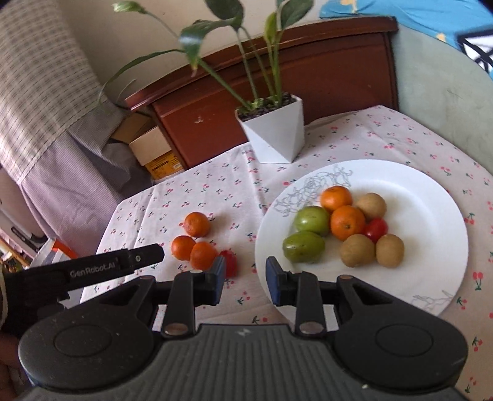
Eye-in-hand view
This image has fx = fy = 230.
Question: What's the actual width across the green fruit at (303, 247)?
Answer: A grasp on the green fruit at (303, 247) requires a jaw opening of about 0.035 m.

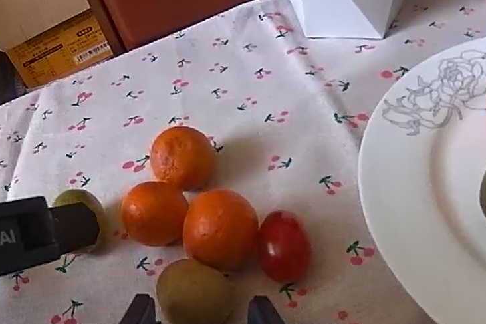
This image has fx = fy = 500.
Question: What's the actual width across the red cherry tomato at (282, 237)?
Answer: A grasp on the red cherry tomato at (282, 237) requires a jaw opening of about 0.019 m.

